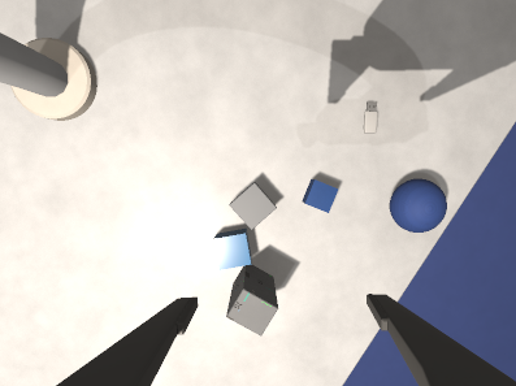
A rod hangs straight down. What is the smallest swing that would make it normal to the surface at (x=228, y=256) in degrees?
0
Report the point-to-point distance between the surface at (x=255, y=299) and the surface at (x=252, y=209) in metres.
0.111
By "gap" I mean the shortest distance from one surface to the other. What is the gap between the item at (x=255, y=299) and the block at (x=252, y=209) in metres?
0.048
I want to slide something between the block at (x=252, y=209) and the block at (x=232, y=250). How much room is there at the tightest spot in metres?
0.008
